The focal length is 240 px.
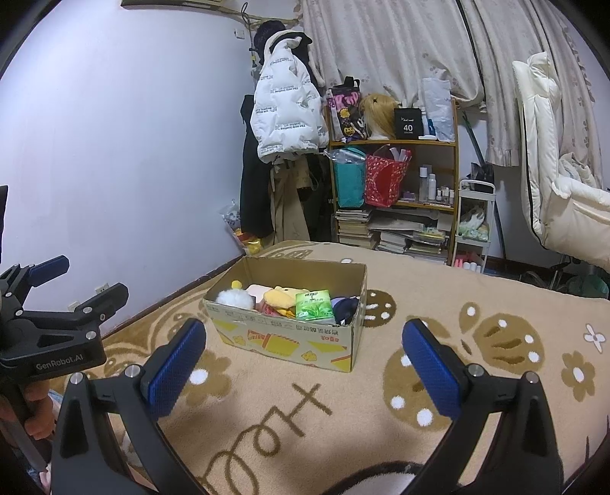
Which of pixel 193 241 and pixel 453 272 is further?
pixel 193 241

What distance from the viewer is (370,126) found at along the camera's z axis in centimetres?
110.2

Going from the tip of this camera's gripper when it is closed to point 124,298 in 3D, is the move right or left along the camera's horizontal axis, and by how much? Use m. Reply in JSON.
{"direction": "left", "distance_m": 0.139}

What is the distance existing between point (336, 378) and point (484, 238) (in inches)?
40.26

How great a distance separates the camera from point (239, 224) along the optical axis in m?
1.35

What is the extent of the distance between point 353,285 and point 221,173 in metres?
1.24

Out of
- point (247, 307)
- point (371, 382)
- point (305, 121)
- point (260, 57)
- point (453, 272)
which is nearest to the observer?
point (371, 382)

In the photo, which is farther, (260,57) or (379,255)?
(260,57)

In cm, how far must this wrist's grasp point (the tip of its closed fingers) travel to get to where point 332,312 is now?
19.1

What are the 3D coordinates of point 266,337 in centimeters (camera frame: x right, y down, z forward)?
(-5.8, 12.8, 33.7)

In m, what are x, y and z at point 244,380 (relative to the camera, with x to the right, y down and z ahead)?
(-0.095, 0.202, 0.326)

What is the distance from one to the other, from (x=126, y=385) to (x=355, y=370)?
0.33 meters

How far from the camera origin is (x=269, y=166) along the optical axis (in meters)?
1.21

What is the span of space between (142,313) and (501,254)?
2.17 metres

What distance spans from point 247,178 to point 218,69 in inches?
32.72

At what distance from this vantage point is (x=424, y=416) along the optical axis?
0.746ft

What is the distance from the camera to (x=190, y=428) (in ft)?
0.78

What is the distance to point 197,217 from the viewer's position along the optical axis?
1.28m

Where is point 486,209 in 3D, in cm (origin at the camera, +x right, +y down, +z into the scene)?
(102.1, -24.0, 101.2)

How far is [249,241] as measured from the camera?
1395 millimetres

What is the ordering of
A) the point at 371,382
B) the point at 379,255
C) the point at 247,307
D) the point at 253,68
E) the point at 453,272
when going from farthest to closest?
1. the point at 253,68
2. the point at 379,255
3. the point at 453,272
4. the point at 247,307
5. the point at 371,382

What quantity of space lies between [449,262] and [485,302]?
800 mm

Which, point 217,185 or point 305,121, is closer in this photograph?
point 305,121

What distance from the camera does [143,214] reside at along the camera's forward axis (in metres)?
1.02

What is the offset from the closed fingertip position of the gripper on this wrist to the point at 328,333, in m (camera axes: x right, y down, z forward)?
(0.029, 0.066, 0.158)

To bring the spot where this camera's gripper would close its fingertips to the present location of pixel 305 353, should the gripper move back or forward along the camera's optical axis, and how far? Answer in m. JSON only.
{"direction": "forward", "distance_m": 0.197}

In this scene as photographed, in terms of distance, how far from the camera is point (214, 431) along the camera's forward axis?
0.780 ft
